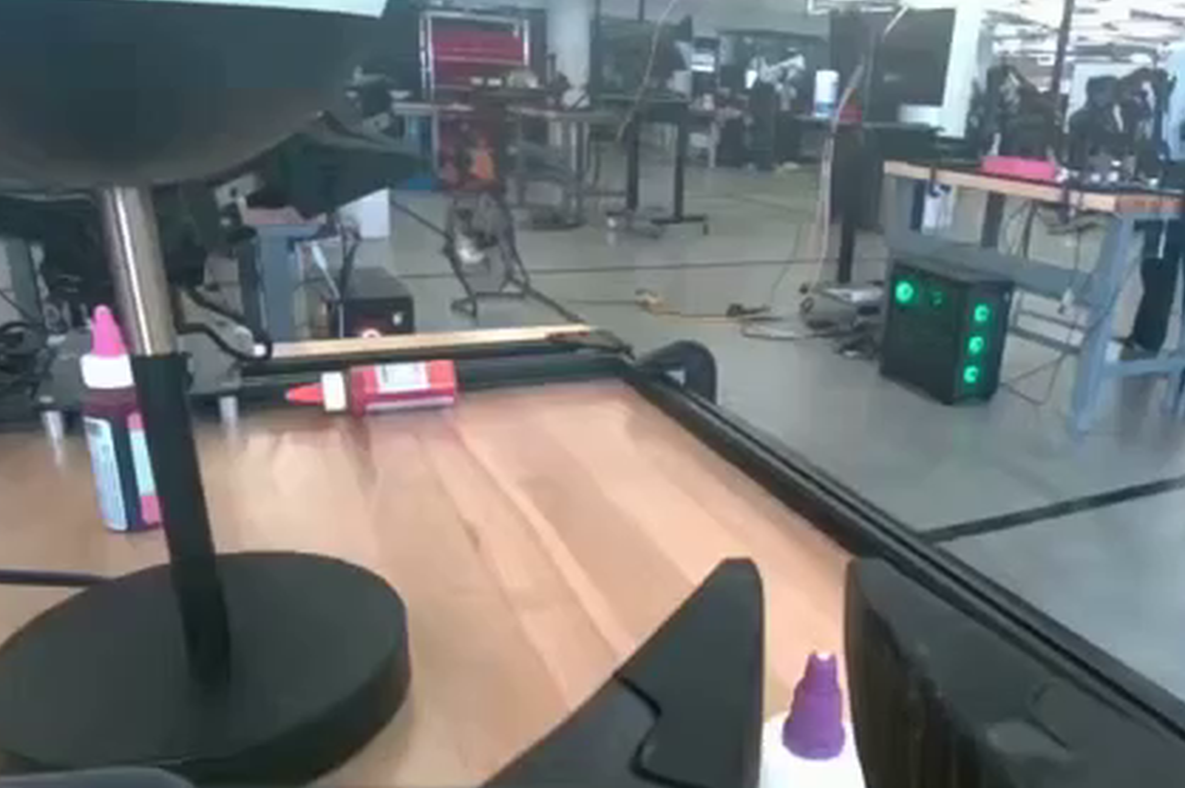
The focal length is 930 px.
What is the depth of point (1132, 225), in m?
2.907
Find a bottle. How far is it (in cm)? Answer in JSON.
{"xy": [111, 403], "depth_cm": 47.1}
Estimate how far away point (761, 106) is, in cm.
476.9
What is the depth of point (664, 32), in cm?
454.5
